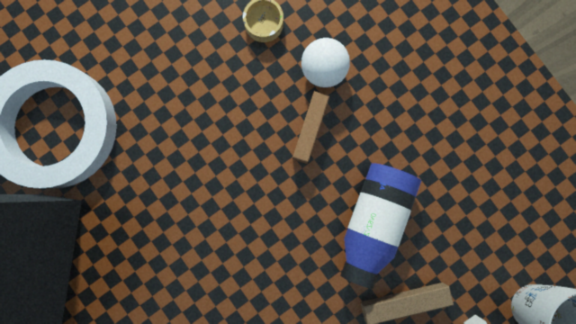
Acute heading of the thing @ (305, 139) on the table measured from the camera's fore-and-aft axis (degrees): 18°
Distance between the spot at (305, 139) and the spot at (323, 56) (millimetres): 72 millimetres
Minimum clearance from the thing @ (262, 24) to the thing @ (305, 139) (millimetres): 66 millimetres
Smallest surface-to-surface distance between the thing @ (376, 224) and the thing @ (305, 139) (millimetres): 52 millimetres
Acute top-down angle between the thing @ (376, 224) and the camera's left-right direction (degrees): 69°
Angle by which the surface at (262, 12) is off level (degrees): 0°
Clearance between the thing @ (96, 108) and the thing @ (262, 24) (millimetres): 142 millimetres
